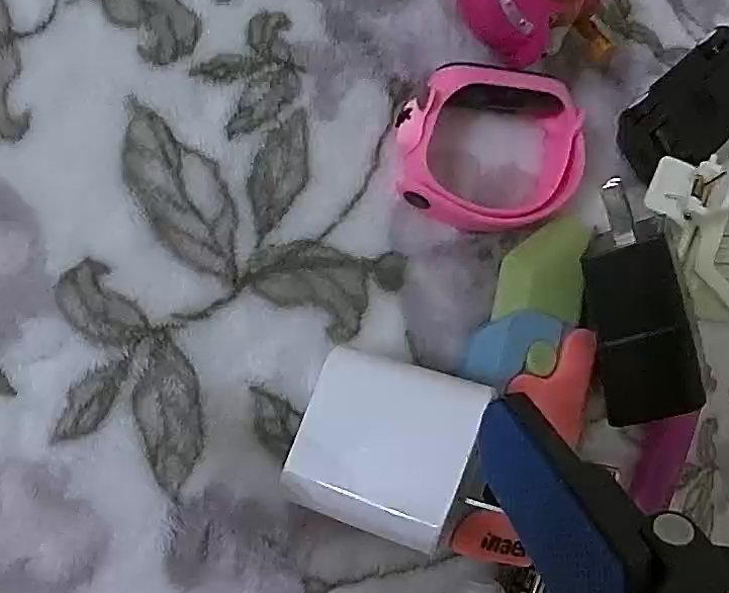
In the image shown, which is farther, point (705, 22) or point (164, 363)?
point (705, 22)

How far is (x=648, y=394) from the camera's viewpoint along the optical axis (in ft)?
0.54

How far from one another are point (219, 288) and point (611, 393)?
11.6 cm

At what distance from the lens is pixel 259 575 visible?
16.2 cm

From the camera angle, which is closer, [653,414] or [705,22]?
[653,414]

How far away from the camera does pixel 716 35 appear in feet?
0.63

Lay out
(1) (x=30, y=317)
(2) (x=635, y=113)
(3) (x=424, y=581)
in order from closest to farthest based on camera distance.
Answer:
(1) (x=30, y=317)
(3) (x=424, y=581)
(2) (x=635, y=113)

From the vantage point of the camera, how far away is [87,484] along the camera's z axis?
151mm

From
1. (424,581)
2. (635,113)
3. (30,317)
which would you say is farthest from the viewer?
(635,113)

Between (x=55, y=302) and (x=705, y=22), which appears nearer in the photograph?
(x=55, y=302)

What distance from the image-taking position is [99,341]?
0.16 meters

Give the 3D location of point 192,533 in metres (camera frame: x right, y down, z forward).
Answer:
(-0.044, 0.066, 0.158)

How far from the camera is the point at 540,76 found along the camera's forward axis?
183 millimetres

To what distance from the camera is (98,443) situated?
15.3cm

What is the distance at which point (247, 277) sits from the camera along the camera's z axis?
0.17 metres

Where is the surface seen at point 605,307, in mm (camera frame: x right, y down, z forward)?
(68, 4, 165)

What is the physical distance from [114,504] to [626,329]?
14.7 cm

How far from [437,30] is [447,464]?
0.449 feet

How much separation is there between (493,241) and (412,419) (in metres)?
0.07

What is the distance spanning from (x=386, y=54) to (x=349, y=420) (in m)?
0.11

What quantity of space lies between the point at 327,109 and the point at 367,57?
24 mm

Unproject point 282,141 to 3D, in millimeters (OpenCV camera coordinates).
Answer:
(-23, -45, 175)

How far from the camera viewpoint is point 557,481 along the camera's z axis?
9.3 cm
